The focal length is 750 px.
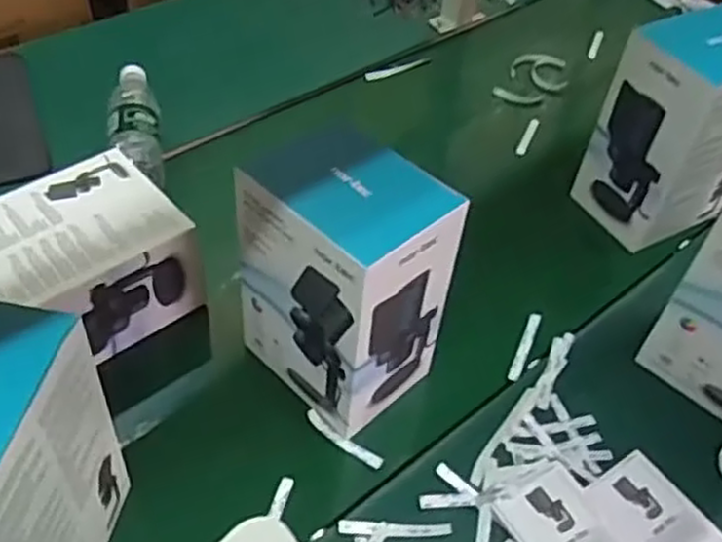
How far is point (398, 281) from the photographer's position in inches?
22.46

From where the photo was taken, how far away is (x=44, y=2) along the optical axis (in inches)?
45.60

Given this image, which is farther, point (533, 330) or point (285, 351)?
point (533, 330)

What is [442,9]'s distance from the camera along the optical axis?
1.205 meters

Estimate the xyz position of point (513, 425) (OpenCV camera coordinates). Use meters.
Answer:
(0.144, 0.145, 0.706)

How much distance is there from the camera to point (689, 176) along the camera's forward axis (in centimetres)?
82.3

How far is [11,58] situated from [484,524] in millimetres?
948

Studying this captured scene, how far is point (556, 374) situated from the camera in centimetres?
75.3

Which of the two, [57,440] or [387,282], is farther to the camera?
[387,282]

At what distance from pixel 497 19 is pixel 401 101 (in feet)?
0.681

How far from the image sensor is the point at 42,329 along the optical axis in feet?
1.528

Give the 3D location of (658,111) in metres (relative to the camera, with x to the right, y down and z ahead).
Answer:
(0.311, -0.167, 0.788)

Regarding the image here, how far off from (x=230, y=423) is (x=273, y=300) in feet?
0.578

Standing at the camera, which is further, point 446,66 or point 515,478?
point 446,66

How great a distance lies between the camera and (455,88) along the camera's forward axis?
4.177 ft

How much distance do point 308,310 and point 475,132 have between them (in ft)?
2.421

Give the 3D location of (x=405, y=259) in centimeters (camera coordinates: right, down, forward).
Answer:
(3.4, -0.8, 56.3)

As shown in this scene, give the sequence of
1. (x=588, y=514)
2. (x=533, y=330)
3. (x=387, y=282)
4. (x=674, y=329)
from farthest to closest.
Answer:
(x=533, y=330), (x=674, y=329), (x=588, y=514), (x=387, y=282)

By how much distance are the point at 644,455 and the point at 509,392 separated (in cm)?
13.4

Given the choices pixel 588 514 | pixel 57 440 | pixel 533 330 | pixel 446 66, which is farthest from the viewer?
pixel 446 66

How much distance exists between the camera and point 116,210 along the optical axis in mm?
710

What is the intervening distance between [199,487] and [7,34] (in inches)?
31.94

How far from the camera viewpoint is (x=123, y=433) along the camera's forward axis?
27.76 inches
